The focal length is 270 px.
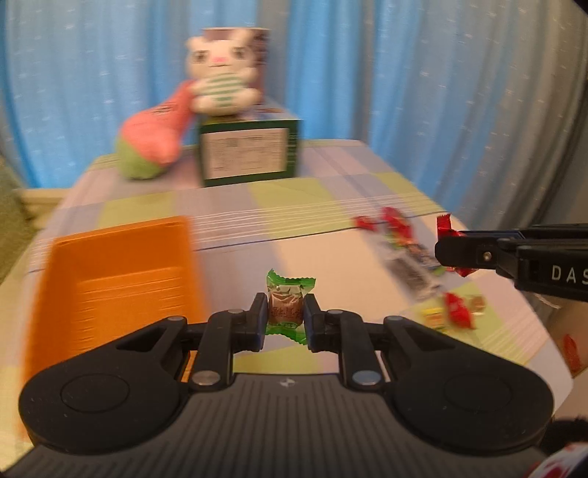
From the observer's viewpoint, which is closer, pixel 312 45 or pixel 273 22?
pixel 273 22

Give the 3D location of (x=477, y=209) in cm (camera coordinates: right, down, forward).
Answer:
(86.3, -10.5, 102.0)

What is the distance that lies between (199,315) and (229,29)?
54.8cm

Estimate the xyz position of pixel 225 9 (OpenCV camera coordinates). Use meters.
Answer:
(-0.180, -0.653, 0.590)

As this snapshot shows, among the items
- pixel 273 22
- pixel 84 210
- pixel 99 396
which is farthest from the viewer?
pixel 273 22

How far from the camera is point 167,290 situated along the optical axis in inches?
12.96

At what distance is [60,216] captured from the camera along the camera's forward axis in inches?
16.33

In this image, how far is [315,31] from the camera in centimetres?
66.3

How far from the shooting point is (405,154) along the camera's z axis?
89.4 centimetres

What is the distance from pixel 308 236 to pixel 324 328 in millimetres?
338

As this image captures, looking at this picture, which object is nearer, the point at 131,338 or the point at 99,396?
the point at 99,396

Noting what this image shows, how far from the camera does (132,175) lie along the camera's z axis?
20.51 inches

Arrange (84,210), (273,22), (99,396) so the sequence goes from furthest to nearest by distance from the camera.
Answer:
(273,22)
(84,210)
(99,396)

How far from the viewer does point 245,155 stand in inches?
20.11

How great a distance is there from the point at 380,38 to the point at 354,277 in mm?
724

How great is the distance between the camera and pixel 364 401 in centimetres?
5.1

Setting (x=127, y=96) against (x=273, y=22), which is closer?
(x=273, y=22)

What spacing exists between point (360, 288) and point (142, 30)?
0.90m

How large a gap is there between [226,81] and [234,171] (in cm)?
17.9

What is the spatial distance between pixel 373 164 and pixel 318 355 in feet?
1.76

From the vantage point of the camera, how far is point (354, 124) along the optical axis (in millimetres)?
801

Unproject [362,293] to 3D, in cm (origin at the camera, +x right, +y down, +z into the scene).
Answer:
(10.3, 8.2, 35.4)

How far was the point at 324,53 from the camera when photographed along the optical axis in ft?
2.35
